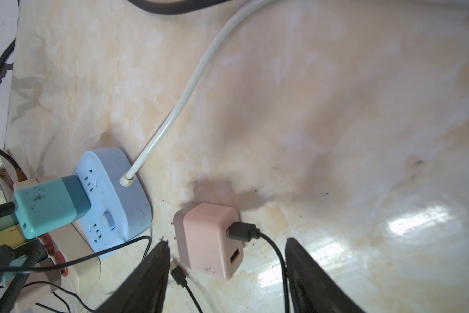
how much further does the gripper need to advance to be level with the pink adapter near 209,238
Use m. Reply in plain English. Looking down the gripper's axis, the fingertips are behind the pink adapter near 209,238 by 0.02m.
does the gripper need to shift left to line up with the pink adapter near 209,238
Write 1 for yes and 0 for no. 1
